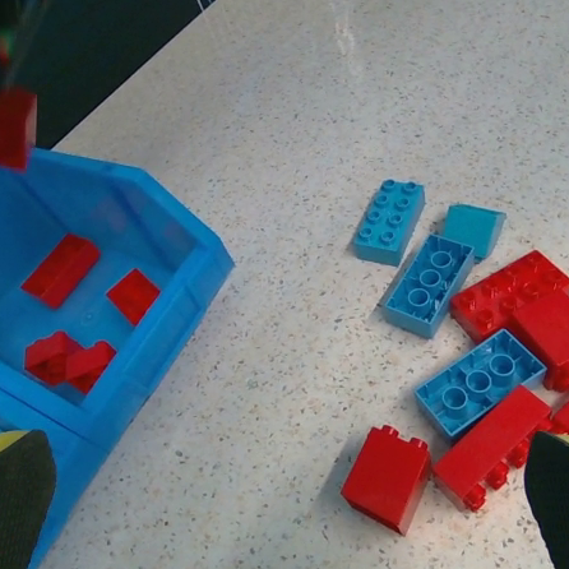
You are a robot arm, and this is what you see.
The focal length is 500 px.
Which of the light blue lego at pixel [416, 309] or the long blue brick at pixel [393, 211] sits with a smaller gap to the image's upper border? The long blue brick.
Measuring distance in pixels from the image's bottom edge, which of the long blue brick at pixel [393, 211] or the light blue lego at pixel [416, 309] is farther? The long blue brick.
